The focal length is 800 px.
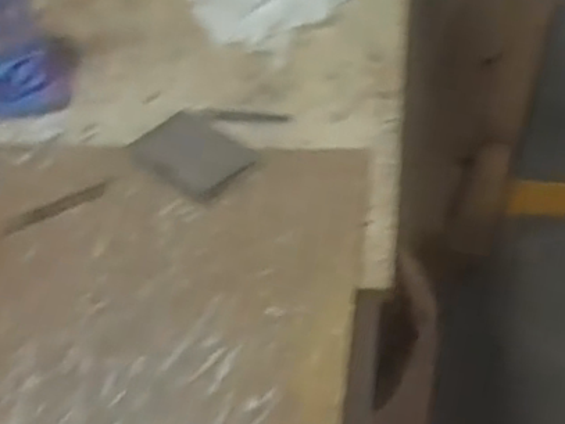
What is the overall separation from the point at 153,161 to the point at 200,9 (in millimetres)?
261

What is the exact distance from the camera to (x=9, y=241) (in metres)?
0.775

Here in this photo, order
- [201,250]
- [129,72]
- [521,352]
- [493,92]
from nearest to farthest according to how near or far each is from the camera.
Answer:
[201,250] → [129,72] → [521,352] → [493,92]

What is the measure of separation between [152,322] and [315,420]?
0.552 feet

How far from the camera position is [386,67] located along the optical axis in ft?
2.944

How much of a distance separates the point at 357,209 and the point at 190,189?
157 mm

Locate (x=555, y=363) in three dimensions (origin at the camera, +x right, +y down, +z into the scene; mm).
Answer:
(554, 310, 1567)

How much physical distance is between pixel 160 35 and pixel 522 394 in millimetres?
1004

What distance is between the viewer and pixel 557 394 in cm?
152.2

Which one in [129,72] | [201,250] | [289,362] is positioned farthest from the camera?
[129,72]

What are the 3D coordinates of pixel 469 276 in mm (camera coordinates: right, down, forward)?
(404, 139, 1694)

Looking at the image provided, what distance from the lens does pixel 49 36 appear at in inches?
38.54

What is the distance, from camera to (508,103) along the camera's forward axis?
215.7 cm

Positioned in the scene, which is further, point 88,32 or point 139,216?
point 88,32

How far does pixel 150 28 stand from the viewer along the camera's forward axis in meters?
0.987

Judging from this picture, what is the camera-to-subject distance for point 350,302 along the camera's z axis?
67.3 centimetres

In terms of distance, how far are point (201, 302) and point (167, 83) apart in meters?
0.331

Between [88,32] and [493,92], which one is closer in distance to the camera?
[88,32]

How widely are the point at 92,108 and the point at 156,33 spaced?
0.126 metres

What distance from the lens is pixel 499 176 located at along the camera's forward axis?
1837mm

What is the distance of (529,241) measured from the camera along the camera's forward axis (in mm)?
1729

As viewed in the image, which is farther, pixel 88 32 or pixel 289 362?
pixel 88 32

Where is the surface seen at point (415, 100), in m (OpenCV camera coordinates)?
(0.368, -0.308, 2.184)
